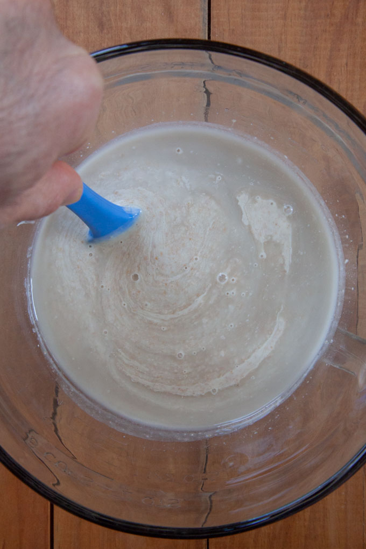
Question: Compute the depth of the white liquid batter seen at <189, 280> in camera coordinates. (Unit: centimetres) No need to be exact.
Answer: 37 centimetres.

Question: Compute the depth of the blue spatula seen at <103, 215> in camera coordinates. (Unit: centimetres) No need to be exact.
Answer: 35 centimetres.

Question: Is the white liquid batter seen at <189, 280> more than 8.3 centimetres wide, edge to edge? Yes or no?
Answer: Yes.

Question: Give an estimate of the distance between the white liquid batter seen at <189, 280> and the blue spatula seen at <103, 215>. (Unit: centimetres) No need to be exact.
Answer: 6 centimetres.

